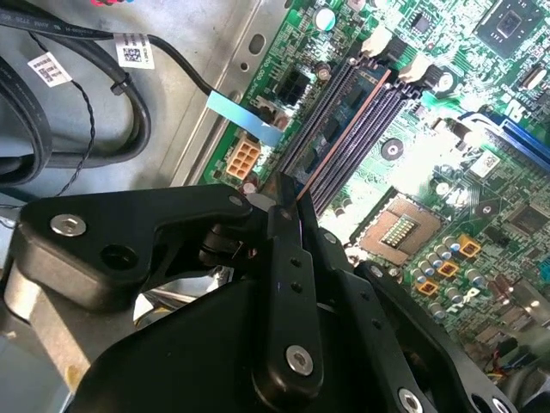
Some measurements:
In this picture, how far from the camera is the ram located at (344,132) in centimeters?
Maybe 16.4 cm.

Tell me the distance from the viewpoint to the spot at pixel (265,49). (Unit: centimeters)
Its depth is about 15.8 cm.

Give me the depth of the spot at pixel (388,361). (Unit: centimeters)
I'd estimate 7.2 cm.

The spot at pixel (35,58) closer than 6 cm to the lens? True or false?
false

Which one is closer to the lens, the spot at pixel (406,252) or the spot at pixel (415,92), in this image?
The spot at pixel (415,92), it seems.

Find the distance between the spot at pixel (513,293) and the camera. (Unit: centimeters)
The spot at pixel (513,293) sits about 22.7 cm away.

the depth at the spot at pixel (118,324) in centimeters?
Around 6.6 cm.

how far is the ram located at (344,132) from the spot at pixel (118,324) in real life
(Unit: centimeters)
13.1 cm

